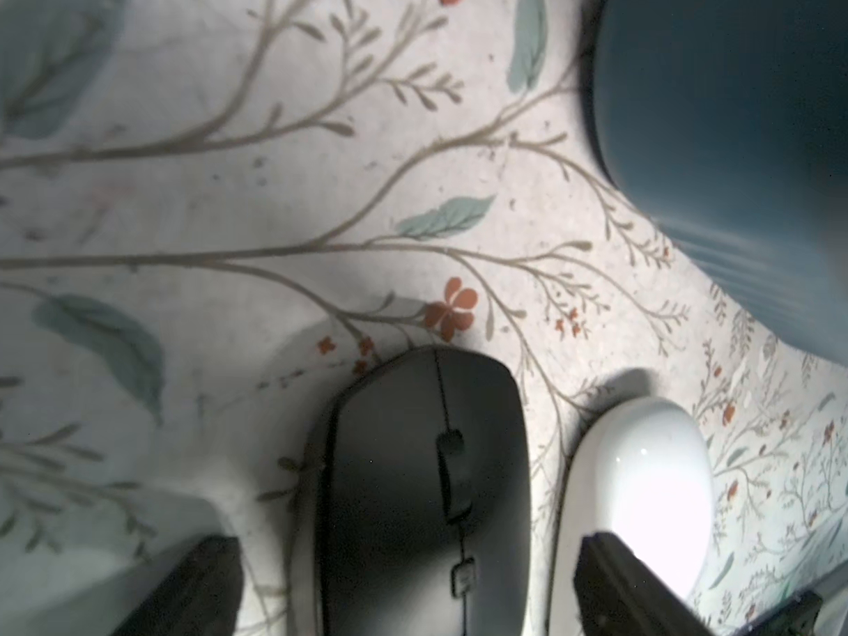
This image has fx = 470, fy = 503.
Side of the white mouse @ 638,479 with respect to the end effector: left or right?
Right
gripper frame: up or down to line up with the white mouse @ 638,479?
Down
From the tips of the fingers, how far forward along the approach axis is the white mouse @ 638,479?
About 3.9 cm
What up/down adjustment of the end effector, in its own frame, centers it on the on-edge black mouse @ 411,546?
Up: 0.6 cm
